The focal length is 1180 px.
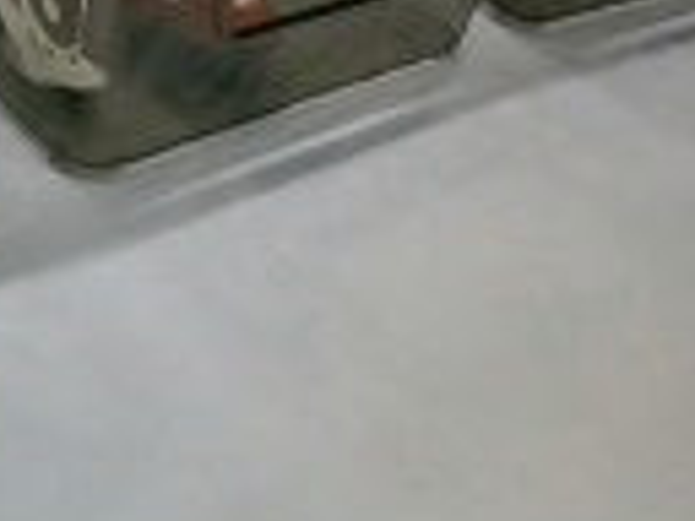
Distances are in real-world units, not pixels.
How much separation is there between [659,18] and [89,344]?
0.884 feet

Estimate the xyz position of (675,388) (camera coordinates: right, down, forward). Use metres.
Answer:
(0.075, 0.030, 0.284)

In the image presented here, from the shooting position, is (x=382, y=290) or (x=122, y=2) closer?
(x=122, y=2)

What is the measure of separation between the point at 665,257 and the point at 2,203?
172mm

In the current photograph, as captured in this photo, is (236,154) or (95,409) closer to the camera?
(95,409)

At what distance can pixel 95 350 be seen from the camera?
0.239 m

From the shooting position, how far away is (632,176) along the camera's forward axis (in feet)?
1.142

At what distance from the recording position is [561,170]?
0.341m

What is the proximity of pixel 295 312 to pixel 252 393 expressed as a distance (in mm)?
28

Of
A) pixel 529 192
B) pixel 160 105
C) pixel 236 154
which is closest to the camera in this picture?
pixel 160 105

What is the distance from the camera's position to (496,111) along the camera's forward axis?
35.5 centimetres

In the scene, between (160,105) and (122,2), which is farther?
(160,105)

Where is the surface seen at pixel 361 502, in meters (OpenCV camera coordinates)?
(0.002, 0.047, 0.230)

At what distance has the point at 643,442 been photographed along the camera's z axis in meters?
0.267

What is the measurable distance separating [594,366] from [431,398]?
0.150 ft

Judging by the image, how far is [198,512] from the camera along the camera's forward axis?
0.217m

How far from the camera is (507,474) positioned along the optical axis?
24.8 centimetres

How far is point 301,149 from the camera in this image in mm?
313

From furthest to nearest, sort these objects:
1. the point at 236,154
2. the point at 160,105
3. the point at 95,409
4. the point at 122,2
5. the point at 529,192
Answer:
the point at 529,192, the point at 236,154, the point at 160,105, the point at 122,2, the point at 95,409

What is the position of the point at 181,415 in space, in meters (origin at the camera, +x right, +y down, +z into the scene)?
(-0.034, 0.031, 0.233)

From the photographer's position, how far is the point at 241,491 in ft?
0.734

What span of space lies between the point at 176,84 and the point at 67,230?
44 millimetres

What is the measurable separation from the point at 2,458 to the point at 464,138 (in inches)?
6.81
